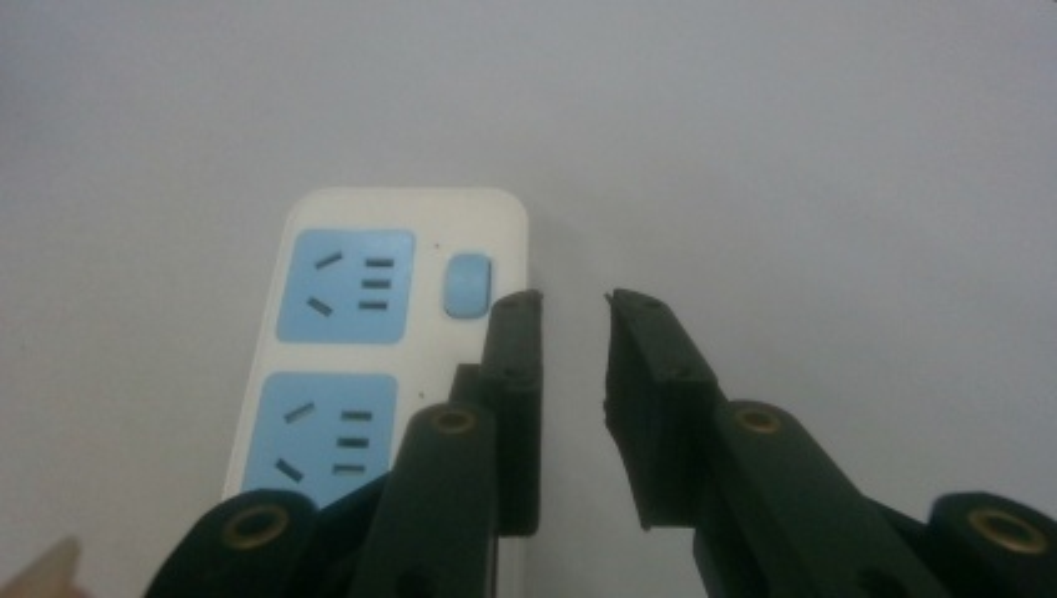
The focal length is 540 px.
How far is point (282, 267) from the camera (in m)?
0.151
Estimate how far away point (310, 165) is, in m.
0.199
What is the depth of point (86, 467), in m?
0.159
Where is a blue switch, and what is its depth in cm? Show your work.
Location: (464, 285)
Edges: (444, 285), (489, 285)
Apparent size = 489 - 444 = 45 px
Physical size ≈ 1.2 cm
Distance from the camera = focal length * physical size / apparent size = 540 * 1.2 / 45 = 14.4 cm
